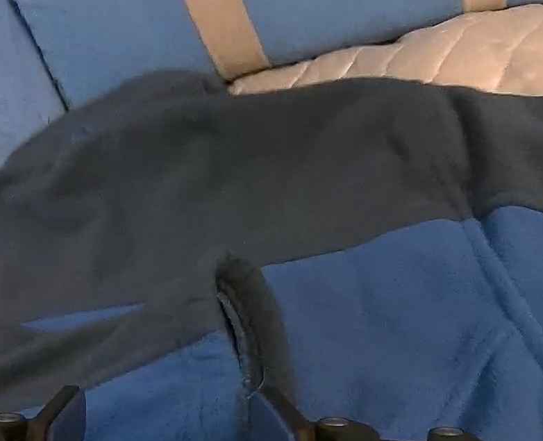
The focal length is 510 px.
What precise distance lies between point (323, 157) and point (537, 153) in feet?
0.37

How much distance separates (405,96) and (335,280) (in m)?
0.12

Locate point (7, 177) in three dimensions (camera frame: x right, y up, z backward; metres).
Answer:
(-0.192, 0.035, -0.355)

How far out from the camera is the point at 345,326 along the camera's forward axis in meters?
0.21

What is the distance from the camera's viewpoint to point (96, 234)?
0.31 meters

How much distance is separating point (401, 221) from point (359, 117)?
0.07 metres

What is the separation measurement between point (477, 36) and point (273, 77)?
0.16m

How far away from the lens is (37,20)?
0.39 metres

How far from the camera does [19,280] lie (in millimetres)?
316

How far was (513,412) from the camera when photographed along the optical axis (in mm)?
147

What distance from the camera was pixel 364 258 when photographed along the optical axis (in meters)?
0.23

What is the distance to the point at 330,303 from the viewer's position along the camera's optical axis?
22.1 cm

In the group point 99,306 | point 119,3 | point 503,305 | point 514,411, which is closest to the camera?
point 514,411

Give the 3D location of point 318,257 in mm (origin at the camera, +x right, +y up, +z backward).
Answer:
(21, -16, -240)

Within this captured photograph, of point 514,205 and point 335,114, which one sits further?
point 335,114

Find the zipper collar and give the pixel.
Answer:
(245, 323)

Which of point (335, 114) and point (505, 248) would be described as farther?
point (335, 114)

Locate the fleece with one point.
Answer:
[384, 330]

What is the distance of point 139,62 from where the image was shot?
40.6 cm
